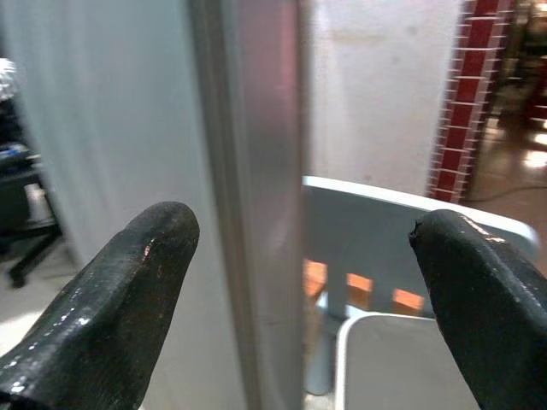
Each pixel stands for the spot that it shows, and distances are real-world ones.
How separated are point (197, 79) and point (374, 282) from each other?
0.573 meters

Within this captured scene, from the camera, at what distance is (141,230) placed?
0.077 meters

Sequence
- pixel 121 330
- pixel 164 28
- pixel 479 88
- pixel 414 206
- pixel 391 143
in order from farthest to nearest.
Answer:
pixel 391 143 → pixel 479 88 → pixel 414 206 → pixel 164 28 → pixel 121 330

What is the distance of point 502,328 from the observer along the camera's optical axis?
0.065 metres

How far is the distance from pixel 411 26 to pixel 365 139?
0.272 m

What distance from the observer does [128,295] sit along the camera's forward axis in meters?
0.062

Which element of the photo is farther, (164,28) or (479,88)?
(479,88)

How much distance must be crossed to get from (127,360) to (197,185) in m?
0.075

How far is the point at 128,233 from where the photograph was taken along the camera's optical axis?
0.076 m

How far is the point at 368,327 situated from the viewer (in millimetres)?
577

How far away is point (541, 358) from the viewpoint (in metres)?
0.057

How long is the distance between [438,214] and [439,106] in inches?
30.18

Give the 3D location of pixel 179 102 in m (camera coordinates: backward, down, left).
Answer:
(-0.117, -0.033, 0.032)

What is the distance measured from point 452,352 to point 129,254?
0.252 feet

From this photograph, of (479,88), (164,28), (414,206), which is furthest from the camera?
(479,88)

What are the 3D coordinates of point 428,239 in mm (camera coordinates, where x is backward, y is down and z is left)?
(-89, 10, -41)

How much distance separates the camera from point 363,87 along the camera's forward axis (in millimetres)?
830

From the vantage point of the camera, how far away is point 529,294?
0.201 feet

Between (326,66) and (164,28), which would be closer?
(164,28)

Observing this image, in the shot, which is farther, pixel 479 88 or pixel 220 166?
pixel 479 88

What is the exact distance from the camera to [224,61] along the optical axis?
115 mm

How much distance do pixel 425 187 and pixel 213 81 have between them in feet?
2.724

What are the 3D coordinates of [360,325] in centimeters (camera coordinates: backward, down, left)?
(-57.8, 21.1, -14.7)
